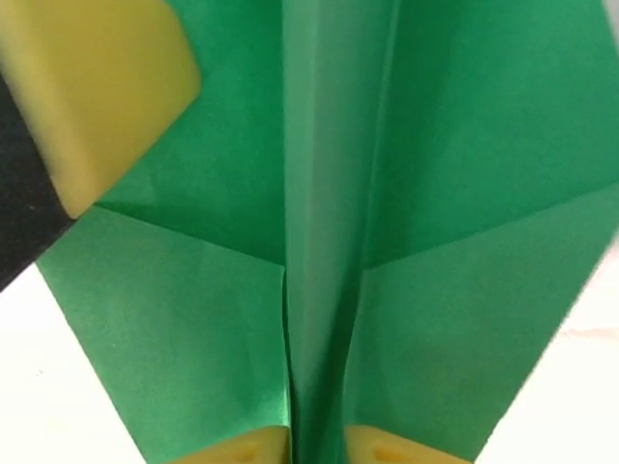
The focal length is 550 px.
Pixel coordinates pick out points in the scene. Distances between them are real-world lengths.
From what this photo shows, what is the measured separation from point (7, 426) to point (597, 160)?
0.235m

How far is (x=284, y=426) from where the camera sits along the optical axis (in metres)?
0.089

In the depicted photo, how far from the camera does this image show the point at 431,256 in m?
0.102

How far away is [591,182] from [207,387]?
78mm

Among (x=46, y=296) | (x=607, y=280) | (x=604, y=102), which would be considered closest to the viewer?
(x=604, y=102)

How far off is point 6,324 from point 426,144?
18.4 centimetres

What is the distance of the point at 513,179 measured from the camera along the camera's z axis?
9.8cm

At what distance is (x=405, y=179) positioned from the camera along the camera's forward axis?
102 mm

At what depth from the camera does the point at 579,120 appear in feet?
0.315

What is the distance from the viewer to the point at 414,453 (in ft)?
0.254

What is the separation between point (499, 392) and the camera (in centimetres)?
9.8

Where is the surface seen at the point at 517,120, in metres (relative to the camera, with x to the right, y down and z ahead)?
(0.037, -0.020, 0.097)

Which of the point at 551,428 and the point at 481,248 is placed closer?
the point at 481,248

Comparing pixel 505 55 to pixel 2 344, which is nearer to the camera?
pixel 505 55

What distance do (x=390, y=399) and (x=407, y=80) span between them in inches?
2.31

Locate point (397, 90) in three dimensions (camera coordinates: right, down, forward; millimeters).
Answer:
(16, -26, 101)

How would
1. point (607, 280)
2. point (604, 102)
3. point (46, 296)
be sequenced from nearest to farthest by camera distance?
1. point (604, 102)
2. point (607, 280)
3. point (46, 296)

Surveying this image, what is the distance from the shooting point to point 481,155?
99mm

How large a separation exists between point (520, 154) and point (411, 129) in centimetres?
2.0

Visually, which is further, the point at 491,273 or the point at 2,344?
the point at 2,344

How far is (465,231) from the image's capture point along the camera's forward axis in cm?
10.1

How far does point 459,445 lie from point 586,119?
62 millimetres

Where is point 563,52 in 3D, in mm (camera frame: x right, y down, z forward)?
(44, -31, 96)
